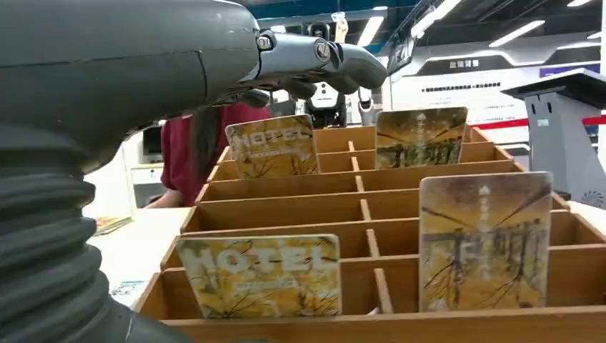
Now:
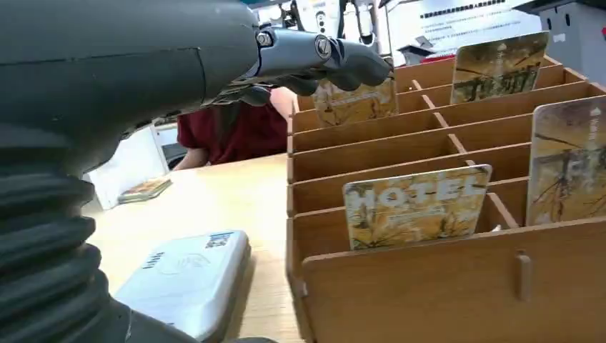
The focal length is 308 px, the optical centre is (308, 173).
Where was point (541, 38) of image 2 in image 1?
[459, 112]
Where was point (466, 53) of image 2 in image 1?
[385, 118]
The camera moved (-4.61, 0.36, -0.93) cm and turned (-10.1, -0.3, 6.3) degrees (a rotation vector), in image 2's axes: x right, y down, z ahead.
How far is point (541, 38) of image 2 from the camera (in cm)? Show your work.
Same point in image 1: (459, 112)
Lens distortion: small
Corrected for the turn = (459, 112) rotated by (10.1, 0.3, -6.3) degrees = (459, 35)
Parallax in x = 459 - 541 = -82 px
Pixels from centre = 459 - 308 = 151 px
Depth = (focal length * move right - pixels from centre * move ahead) / parallax = (308 * (-4.61) - 151 * (-0.93)) / (-82) = (-1419.88 - (-140.43)) / (-82) = -1279.45 / (-82) = 15.6 cm
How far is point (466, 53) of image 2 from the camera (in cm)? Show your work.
Same point in image 1: (385, 118)
Lens distortion: small
Corrected for the turn = (385, 118) rotated by (10.1, 0.3, -6.3) degrees = (381, 51)
Parallax in x = 381 - 466 = -85 px
Pixels from centre = 381 - 308 = 73 px
Depth = (focal length * move right - pixels from centre * move ahead) / parallax = (308 * (-4.61) - 73 * (-0.93)) / (-85) = (-1419.88 - (-67.89)) / (-85) = -1351.99 / (-85) = 15.9 cm
